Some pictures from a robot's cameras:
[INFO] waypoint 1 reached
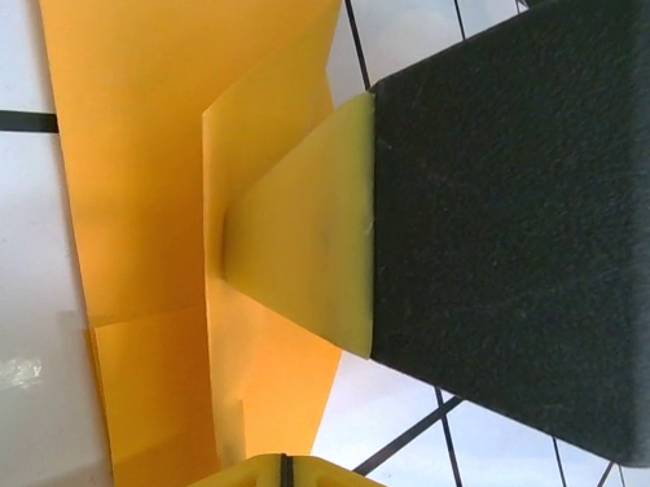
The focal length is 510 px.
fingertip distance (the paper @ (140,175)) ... 0.071 m
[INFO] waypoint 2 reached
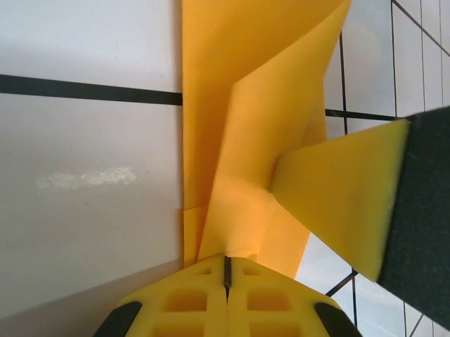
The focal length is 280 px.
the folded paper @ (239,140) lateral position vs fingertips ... Right 0.003 m
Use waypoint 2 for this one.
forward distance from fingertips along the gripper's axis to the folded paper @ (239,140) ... 0.012 m
